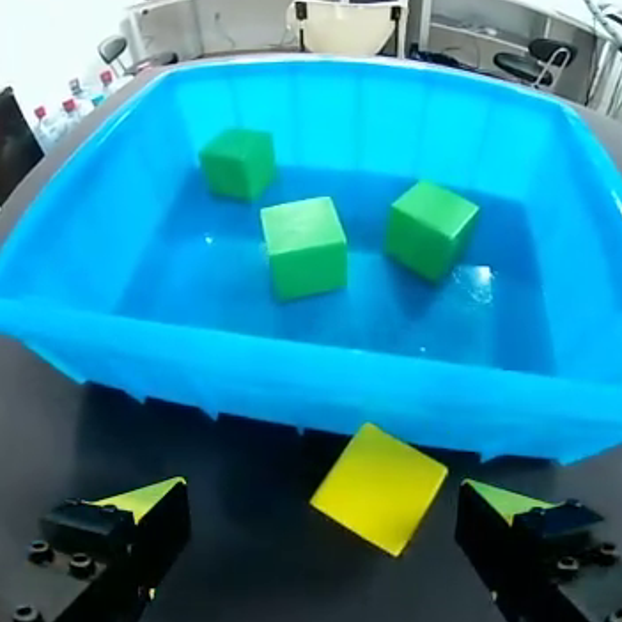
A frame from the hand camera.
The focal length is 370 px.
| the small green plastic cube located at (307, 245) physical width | 3.0 centimeters |
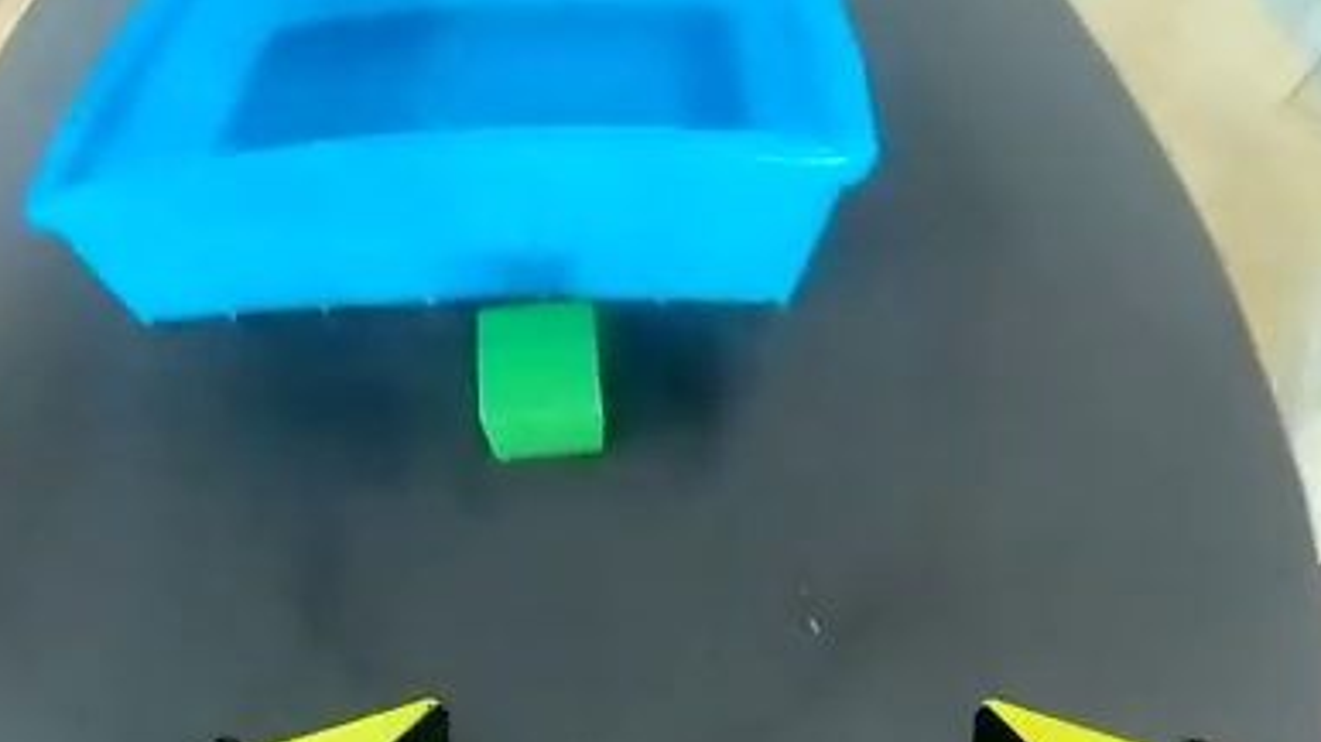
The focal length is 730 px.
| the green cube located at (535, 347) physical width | 2.9 centimeters |
